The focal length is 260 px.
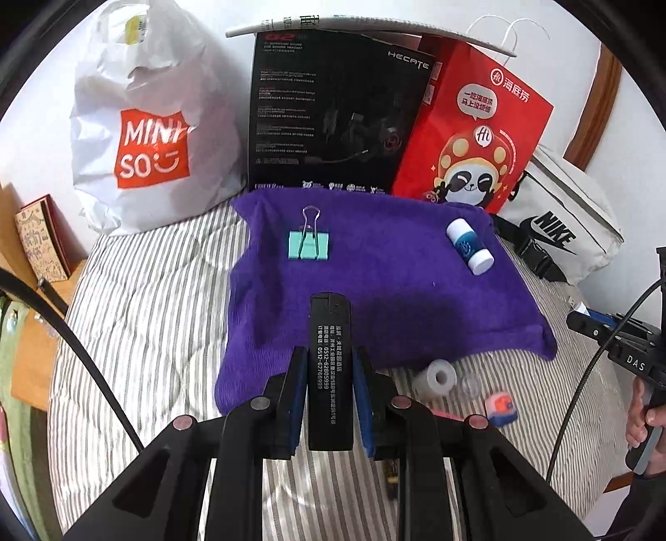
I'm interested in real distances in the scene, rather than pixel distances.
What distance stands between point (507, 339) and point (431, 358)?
0.308 feet

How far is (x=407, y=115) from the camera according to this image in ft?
0.856

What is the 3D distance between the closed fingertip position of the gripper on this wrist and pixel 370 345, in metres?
0.098

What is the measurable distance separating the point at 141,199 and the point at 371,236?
0.277m

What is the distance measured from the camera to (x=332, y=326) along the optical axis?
0.125m

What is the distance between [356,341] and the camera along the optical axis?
0.724ft

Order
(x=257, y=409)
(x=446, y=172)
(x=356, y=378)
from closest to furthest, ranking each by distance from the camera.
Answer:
(x=257, y=409) → (x=356, y=378) → (x=446, y=172)

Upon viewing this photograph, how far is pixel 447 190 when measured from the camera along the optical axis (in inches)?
13.37

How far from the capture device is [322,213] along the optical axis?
0.303m

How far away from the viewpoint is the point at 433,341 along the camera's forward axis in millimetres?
234

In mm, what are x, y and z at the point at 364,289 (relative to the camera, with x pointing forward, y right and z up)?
(257, 36, 0)

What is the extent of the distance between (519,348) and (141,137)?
0.471 m

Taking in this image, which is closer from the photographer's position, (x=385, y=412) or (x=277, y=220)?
(x=385, y=412)

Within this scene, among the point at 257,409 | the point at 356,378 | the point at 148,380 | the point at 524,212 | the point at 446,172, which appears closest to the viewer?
the point at 257,409

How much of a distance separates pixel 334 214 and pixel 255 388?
0.733 feet

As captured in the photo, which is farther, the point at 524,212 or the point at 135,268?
the point at 524,212

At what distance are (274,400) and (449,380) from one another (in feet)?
0.528

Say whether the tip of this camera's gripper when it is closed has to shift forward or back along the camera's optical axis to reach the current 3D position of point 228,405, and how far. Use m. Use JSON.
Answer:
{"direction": "forward", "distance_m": 0.032}

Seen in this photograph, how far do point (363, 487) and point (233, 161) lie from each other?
0.369 metres

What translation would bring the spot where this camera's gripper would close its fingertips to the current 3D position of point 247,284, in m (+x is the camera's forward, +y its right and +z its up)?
(0.064, -0.064, 0.039)

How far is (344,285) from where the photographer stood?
25.6cm

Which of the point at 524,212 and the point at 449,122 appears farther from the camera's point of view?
the point at 524,212

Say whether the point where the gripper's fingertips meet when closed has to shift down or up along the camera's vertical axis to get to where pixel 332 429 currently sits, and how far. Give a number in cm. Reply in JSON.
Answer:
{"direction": "down", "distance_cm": 2.8}

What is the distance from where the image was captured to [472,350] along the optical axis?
233mm

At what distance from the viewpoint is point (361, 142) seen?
28.9 centimetres

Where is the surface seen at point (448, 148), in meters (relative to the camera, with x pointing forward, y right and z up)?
(0.287, 0.167, 0.195)

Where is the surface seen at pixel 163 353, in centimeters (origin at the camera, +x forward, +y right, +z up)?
(18.7, -14.7, -5.7)
